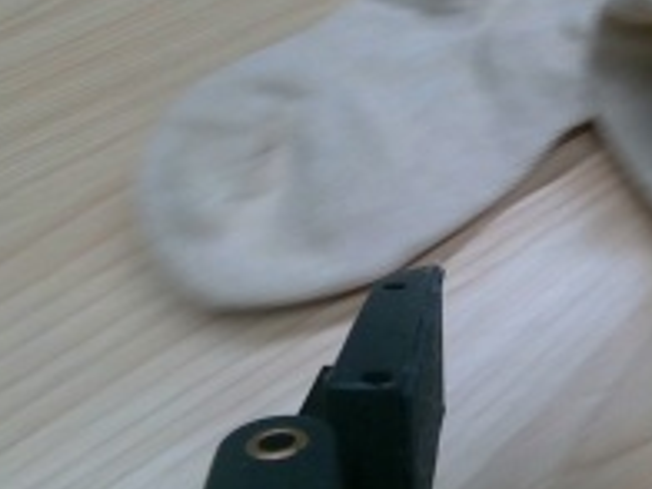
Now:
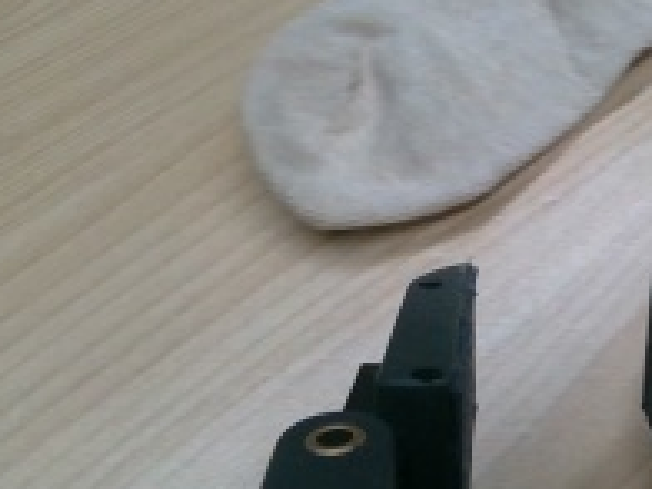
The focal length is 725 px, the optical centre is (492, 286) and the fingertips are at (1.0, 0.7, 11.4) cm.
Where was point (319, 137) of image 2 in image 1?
[219, 206]
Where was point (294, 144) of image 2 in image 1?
[190, 213]
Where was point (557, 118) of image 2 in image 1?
[474, 196]
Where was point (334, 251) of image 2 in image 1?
[224, 329]
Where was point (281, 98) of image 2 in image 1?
[183, 161]
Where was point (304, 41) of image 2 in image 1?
[217, 100]
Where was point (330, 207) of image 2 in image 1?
[224, 283]
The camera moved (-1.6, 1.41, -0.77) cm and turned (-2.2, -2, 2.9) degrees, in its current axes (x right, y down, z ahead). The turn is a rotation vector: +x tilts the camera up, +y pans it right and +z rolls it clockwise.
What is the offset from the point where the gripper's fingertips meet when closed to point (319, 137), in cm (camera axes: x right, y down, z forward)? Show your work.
Match in image 1: (219, 206)
Lens distortion: small
Corrected for the turn = (219, 206) rotated by (2.2, 2, -2.9) degrees = (242, 192)
Shift in x = 242 - 319 = -77 px
Pixels from centre = 242 - 492 = -250 px
Depth = (focal length * move right - pixels from centre * move ahead) / shift = (725 * (-1.6) - (-250) * (-0.77)) / (-77) = (-1160 - 192.5) / (-77) = -1352.5 / (-77) = 17.6 cm
Right of the camera = (x - centre x) * depth / focal length = (319 - 492) * 17.6 / 725 = -4.2 cm
Down from the camera = (y - centre y) * depth / focal length = (137 - 286) * 17.6 / 725 = -3.6 cm
From the fingertips = (right, down, depth) - fingertips = (-4.2, -3.6, 17.6) - (1.0, 0.7, 11.4) = (-5.2, -4.3, 6.2) cm
Would the fingertips close on that exact spot? no
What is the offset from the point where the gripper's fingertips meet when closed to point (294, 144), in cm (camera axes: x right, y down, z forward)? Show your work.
Match in image 1: (190, 213)
Lens distortion: small
Corrected for the turn = (190, 213) rotated by (2.2, 2, -2.9) degrees = (214, 201)
Shift in x = 214 - 294 = -80 px
Pixels from centre = 214 - 492 = -278 px
Depth = (focal length * move right - pixels from centre * move ahead) / shift = (725 * (-1.6) - (-278) * (-0.77)) / (-80) = (-1160 - 214.06) / (-80) = -1374.06 / (-80) = 17.2 cm
Right of the camera = (x - centre x) * depth / focal length = (294 - 492) * 17.2 / 725 = -4.7 cm
Down from the camera = (y - centre y) * depth / focal length = (144 - 286) * 17.2 / 725 = -3.4 cm
From the fingertips = (right, down, depth) - fingertips = (-4.7, -3.4, 17.2) - (1.0, 0.7, 11.4) = (-5.7, -4.1, 5.8) cm
Would the fingertips close on that exact spot? no
